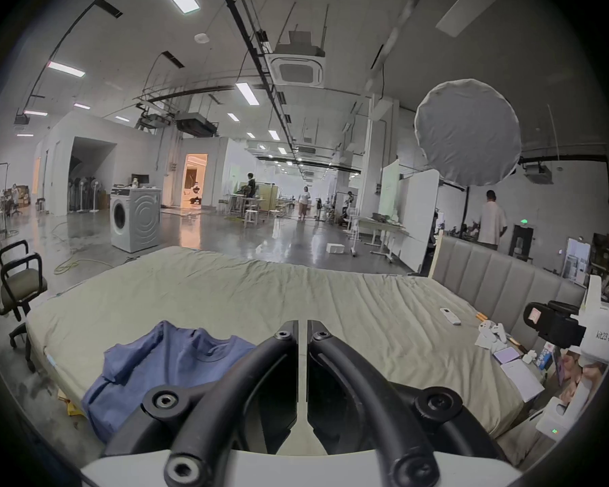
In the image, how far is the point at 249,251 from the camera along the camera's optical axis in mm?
3062

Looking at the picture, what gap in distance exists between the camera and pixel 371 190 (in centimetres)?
600.0

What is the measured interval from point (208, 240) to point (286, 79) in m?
3.440

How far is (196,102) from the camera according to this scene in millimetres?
5568

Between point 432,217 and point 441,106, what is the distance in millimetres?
2046

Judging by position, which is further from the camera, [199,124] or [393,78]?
[199,124]

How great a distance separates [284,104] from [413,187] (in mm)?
6760

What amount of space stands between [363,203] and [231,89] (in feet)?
17.266

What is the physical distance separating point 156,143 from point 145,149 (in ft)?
1.727

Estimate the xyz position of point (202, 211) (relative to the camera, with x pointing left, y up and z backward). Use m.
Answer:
(3.811, 1.164, -6.489)

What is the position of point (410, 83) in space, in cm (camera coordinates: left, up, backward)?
(-325.3, 482.7, -389.1)

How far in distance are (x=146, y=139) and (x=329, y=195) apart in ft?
25.979

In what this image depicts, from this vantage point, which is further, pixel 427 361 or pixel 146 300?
pixel 146 300

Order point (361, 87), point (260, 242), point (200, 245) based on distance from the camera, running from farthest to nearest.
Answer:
point (361, 87) > point (260, 242) > point (200, 245)

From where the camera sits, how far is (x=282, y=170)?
746.9 centimetres

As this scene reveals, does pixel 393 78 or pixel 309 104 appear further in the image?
pixel 309 104

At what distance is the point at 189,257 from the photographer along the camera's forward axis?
1.046 m

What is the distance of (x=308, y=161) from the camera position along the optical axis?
7.719 meters

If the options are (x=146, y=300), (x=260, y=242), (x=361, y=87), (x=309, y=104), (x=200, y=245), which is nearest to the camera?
(x=146, y=300)

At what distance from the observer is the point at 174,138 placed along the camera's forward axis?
5.832m

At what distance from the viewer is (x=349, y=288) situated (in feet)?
3.255

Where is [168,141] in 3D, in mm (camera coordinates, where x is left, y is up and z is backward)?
(5334, 4002, -5652)

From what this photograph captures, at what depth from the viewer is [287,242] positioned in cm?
402.9
